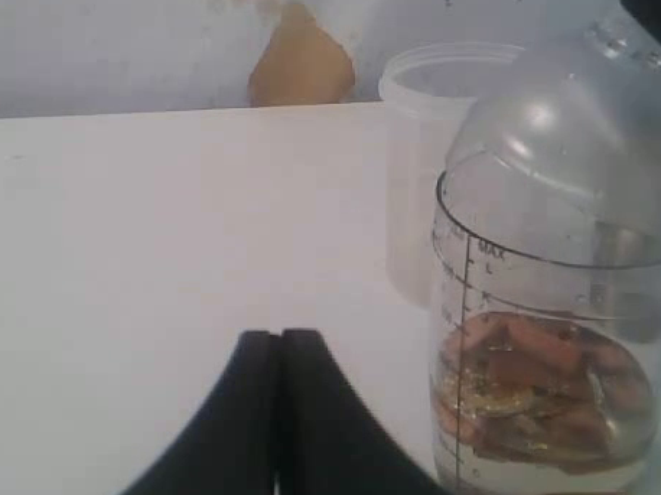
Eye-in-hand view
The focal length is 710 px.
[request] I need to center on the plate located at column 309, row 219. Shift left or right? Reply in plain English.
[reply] This image doesn't seem to have a plate in it.
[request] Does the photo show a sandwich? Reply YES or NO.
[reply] NO
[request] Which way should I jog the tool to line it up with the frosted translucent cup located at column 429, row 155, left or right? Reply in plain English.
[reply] Right for the frosted translucent cup located at column 429, row 155.
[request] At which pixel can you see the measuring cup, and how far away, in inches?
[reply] column 559, row 342, 9.4in
